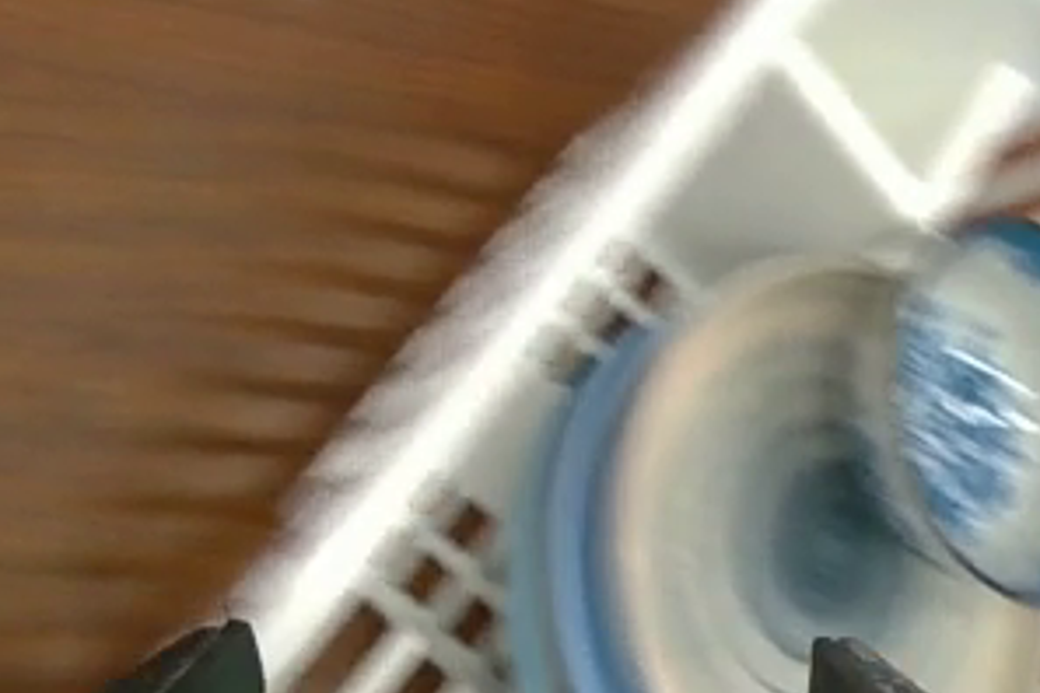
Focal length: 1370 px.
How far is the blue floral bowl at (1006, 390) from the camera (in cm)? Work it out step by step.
Real size ≈ 11.8 cm
Edges: (982, 226), (1036, 603)
Size in pixels = √((1036 − 982)² + (603 − 226)²) = 381 px
Depth = focal length × real size ÷ size in pixels = 1370 × 11.8 ÷ 381 = 42.4 cm
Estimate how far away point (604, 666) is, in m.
0.37
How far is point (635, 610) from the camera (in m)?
0.37
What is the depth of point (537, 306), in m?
0.28
